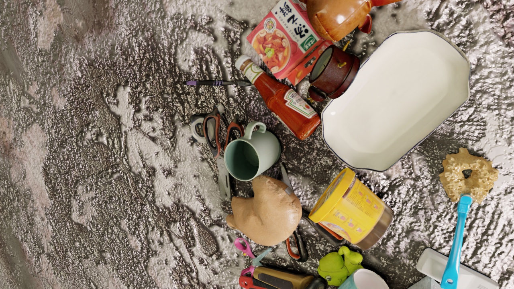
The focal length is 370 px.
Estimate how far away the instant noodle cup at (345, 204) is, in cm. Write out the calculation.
Endpoints: (325, 190), (384, 234)
Physical size ≈ 13.5 cm
Apparent size = √((384 - 325)² + (234 - 190)²) = 74 px
Depth = focal length · physical size / apparent size = 370 · 13.5 / 74 = 67.5 cm
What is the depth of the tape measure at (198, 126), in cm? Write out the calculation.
Endpoints: (203, 113), (203, 143)
Physical size ≈ 6.8 cm
Apparent size = 143 - 113 = 30 px
Depth = focal length · physical size / apparent size = 370 · 6.8 / 30 = 83.9 cm
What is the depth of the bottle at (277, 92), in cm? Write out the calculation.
Endpoints: (238, 57), (314, 131)
Physical size ≈ 20.7 cm
Apparent size = √((314 - 238)² + (131 - 57)²) = 106 px
Depth = focal length · physical size / apparent size = 370 · 20.7 / 106 = 72.3 cm
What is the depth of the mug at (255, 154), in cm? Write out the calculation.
Endpoints: (230, 174), (272, 133)
Physical size ≈ 11.9 cm
Apparent size = √((272 - 230)² + (174 - 133)²) = 59 px
Depth = focal length · physical size / apparent size = 370 · 11.9 / 59 = 74.6 cm
